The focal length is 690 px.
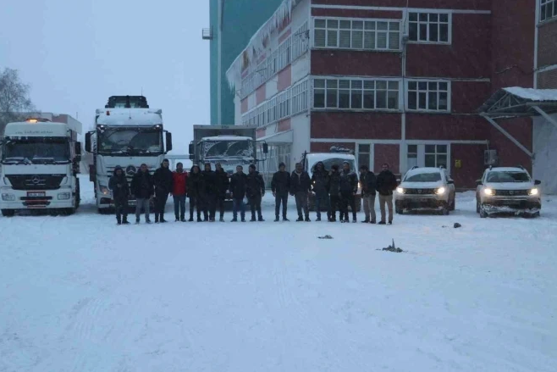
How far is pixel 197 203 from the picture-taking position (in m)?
19.8

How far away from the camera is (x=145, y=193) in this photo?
19.0 meters

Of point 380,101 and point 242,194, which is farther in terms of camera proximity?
point 380,101

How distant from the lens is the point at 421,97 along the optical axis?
124 feet

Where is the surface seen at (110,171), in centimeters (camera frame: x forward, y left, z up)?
(2207, 536, 46)

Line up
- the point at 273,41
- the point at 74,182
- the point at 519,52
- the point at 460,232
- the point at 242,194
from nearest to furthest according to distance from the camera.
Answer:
the point at 460,232, the point at 242,194, the point at 74,182, the point at 519,52, the point at 273,41

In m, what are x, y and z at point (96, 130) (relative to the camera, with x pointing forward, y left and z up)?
(22.50, 5.94, 1.79)

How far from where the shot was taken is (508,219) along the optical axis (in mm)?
20532

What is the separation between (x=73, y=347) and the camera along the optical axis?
6339mm

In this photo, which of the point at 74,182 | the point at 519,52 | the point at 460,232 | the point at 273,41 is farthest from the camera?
the point at 273,41

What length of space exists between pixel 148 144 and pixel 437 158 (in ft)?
66.6

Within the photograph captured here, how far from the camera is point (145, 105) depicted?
87.0ft

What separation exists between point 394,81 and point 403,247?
82.1 ft

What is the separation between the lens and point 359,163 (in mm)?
37290

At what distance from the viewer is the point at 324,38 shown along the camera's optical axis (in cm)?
3652

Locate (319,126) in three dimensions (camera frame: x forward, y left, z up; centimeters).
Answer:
(3674, -218, 315)

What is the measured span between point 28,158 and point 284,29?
946 inches

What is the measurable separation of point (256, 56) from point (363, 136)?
19.6 meters

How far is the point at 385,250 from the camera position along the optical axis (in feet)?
42.7

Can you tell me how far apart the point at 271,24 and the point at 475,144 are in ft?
51.3

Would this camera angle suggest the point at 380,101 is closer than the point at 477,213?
No

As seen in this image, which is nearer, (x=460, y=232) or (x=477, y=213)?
(x=460, y=232)

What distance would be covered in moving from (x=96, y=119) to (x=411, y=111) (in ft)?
65.4
